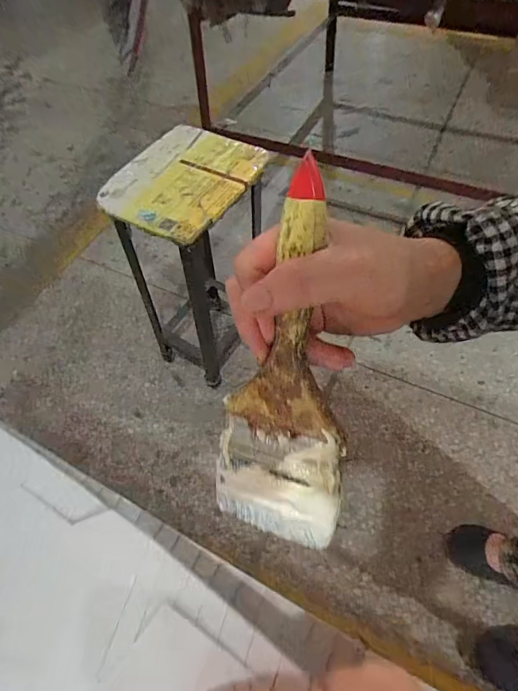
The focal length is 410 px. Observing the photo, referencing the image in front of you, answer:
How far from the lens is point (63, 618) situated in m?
0.23

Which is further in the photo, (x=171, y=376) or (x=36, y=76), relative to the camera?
(x=36, y=76)

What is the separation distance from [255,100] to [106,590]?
174.5 cm

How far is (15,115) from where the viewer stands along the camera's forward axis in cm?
187.1

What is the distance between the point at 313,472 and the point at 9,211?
1.64 meters

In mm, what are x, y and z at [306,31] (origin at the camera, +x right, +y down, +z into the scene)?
(233, -1529, 2007)

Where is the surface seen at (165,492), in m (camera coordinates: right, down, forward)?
(-0.222, 0.347, 0.973)

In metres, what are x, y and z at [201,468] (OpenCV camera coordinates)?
(-0.141, 0.300, 1.010)

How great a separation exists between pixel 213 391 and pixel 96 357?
35.6 cm

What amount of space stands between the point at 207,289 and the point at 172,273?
26.7cm

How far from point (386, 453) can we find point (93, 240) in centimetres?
114.7

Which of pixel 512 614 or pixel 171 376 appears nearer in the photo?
pixel 512 614

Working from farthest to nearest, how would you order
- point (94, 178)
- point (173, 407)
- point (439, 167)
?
point (439, 167) → point (94, 178) → point (173, 407)

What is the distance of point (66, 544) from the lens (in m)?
0.25

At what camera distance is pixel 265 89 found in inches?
63.53

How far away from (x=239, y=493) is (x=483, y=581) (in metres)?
0.88

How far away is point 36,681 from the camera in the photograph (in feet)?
0.74

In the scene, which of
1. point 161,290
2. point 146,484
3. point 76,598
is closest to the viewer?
point 76,598

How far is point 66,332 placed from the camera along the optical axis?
1.21 meters

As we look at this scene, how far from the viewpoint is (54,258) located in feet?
4.43

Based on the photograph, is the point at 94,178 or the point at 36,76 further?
the point at 36,76

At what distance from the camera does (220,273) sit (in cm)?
137.2

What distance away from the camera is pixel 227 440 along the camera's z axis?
0.25 m
